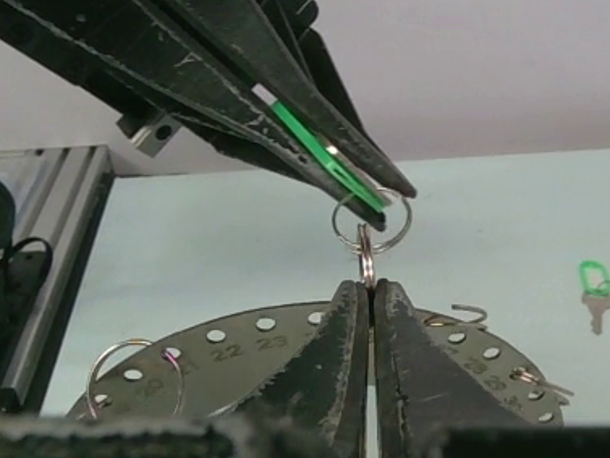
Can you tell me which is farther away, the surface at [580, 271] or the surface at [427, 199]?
The surface at [427, 199], I'd say.
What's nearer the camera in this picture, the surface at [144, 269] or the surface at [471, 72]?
Looks like the surface at [144, 269].
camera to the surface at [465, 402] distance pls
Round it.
3 inches, roughly.
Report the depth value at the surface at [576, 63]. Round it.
Approximately 31 inches.
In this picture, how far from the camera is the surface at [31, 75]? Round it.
I'd say 31 inches.
